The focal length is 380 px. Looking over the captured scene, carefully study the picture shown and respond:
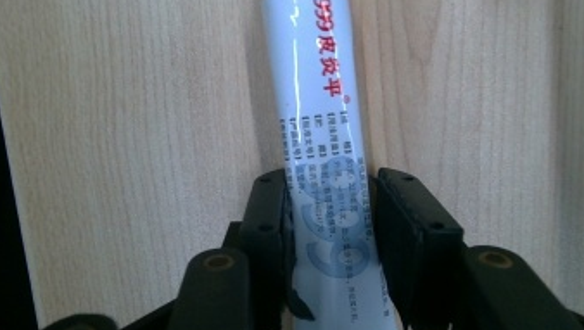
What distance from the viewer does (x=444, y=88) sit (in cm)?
10.5

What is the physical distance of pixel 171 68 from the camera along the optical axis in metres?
0.108

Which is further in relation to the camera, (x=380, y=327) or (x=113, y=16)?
(x=113, y=16)

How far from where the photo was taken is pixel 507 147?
10.6 cm

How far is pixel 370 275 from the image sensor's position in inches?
3.21

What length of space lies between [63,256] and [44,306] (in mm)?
18

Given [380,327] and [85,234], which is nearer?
[380,327]

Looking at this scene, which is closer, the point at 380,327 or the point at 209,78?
the point at 380,327

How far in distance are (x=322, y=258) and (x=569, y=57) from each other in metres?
0.090

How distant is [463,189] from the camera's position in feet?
0.354

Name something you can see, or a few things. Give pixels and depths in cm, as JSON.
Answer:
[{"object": "white ointment tube", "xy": [325, 139], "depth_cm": 7.6}]

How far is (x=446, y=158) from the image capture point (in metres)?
0.107

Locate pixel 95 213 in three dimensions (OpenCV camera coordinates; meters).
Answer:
(-0.059, 0.015, 0.113)

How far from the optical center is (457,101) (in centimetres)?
10.5

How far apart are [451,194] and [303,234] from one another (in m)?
0.053

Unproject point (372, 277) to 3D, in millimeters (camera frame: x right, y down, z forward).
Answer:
(18, 25, 82)

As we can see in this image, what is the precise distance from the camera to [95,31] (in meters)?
0.108
